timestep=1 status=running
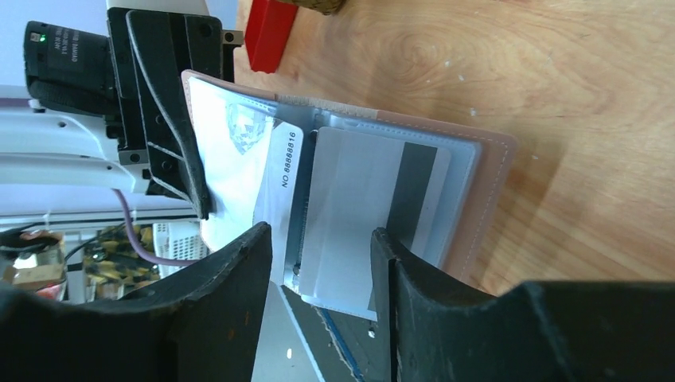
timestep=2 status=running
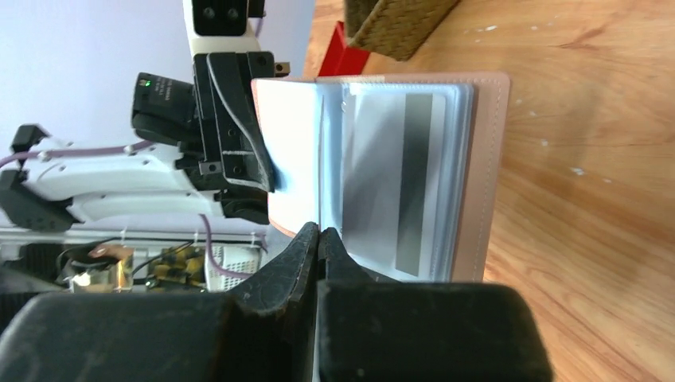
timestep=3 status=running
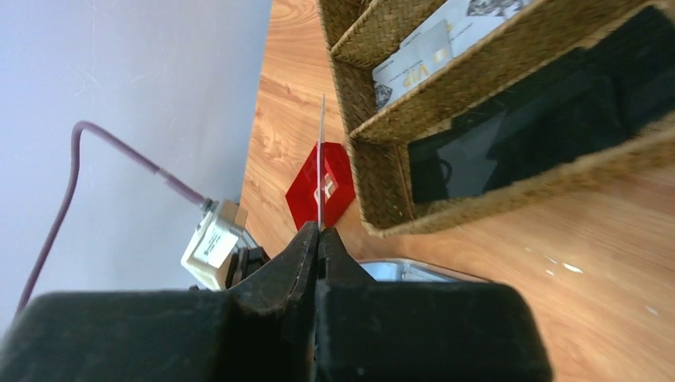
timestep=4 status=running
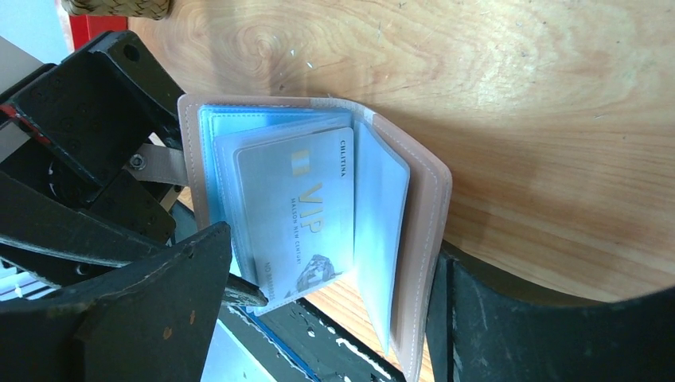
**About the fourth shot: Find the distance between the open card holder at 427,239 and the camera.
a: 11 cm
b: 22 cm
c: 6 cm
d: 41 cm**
a: 11 cm

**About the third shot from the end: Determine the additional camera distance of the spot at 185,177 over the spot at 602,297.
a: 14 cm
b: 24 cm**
b: 24 cm

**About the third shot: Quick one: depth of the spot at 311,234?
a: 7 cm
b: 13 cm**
b: 13 cm

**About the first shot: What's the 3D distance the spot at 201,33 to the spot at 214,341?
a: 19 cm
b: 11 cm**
a: 19 cm

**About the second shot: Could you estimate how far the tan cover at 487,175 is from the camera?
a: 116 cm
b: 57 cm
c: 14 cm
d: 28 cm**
c: 14 cm

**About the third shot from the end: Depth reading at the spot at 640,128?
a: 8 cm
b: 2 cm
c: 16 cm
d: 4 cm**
c: 16 cm

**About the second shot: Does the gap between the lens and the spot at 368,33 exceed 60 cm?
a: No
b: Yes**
a: No

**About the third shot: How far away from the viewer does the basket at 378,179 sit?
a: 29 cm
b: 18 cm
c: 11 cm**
a: 29 cm

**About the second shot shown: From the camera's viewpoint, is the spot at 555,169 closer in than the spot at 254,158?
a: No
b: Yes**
b: Yes

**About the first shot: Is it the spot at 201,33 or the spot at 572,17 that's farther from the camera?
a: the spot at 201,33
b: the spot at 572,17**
a: the spot at 201,33

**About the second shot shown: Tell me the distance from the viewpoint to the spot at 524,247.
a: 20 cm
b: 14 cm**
a: 20 cm

